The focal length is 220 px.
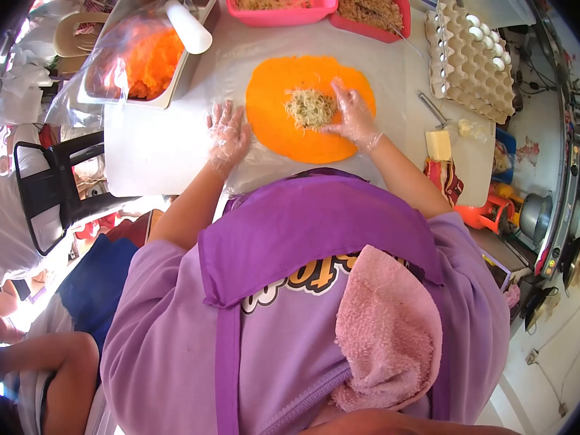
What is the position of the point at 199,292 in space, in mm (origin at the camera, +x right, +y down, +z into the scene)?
(-75, 61, 166)

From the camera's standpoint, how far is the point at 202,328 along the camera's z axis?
5.44 inches

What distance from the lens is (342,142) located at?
0.477 m

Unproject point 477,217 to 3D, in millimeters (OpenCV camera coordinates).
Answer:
(1101, -9, 956)

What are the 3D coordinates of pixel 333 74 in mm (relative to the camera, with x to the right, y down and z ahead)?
(99, -327, 423)

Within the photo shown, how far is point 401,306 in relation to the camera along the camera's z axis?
12.4 cm

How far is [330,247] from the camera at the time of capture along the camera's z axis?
14.6cm

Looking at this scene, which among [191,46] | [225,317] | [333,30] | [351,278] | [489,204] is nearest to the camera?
[351,278]

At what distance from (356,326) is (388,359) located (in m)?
0.025

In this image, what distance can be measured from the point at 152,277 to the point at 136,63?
37.2 cm

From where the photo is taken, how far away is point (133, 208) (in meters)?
1.176

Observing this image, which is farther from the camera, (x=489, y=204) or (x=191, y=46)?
(x=489, y=204)

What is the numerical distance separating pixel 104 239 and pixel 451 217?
2.807ft

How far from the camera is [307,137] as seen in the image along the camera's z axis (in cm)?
46.8

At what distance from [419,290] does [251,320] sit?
0.367 feet

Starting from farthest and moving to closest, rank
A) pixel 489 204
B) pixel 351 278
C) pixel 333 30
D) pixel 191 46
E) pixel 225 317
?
pixel 489 204 > pixel 333 30 > pixel 191 46 > pixel 225 317 > pixel 351 278

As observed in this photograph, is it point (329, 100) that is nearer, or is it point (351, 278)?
point (351, 278)

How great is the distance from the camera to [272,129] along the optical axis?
0.461 metres

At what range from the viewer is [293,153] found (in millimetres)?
481

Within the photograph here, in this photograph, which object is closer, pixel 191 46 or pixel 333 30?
pixel 191 46

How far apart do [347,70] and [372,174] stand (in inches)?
10.13

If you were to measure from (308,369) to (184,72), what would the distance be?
0.550 meters

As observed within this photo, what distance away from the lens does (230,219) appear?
213 mm
